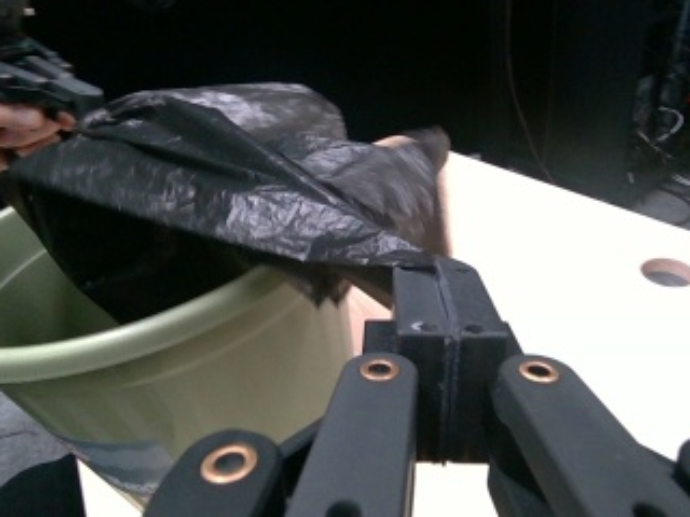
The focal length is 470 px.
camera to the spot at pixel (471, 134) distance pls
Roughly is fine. 176 cm
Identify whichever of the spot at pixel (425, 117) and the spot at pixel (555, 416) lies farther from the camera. the spot at pixel (425, 117)
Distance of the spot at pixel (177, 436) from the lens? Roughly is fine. 20 cm
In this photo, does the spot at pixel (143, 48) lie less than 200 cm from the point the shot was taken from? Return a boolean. true
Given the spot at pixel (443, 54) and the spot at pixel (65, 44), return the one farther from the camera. the spot at pixel (443, 54)
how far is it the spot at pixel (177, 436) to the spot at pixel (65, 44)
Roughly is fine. 115 cm
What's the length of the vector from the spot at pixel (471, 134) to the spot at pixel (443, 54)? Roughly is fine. 33 cm
